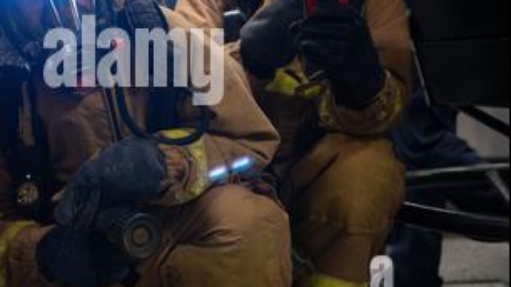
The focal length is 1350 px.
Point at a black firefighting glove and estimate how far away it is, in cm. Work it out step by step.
Location: (112, 182)
Opposite edges: (55, 219), (161, 152)
Apparent span = √((161 − 55)² + (219 − 152)²) = 125 px
True span ≈ 28.3 cm
Depth = focal length × true span / apparent span = 1350 × 28.3 / 125 = 305.6 cm
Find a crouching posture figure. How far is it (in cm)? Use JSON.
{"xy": [316, 57], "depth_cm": 320.9}
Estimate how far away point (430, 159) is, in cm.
458.1
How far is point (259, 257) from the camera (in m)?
3.12
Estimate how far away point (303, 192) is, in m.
3.44
